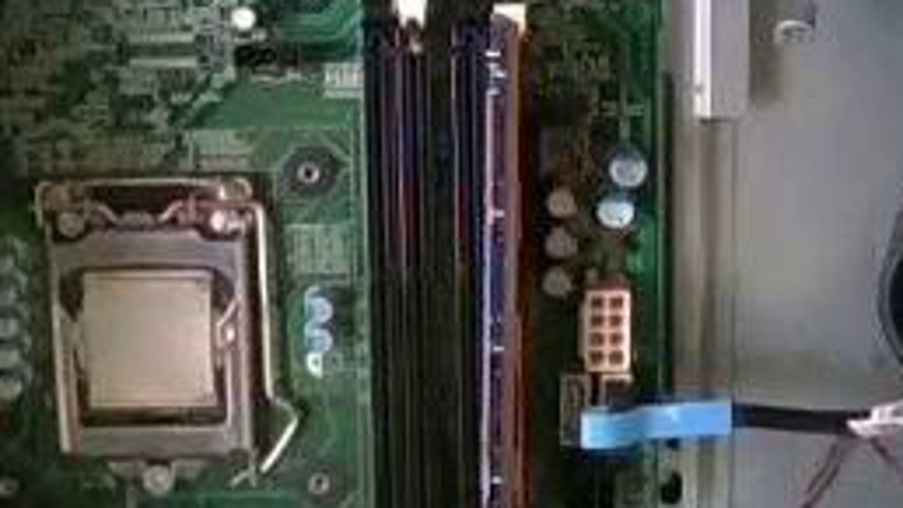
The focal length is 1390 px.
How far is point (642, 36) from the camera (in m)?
0.315
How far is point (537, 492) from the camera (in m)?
0.322
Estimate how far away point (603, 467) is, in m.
0.325
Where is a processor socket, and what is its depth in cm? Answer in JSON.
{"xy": [162, 369], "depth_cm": 32.3}
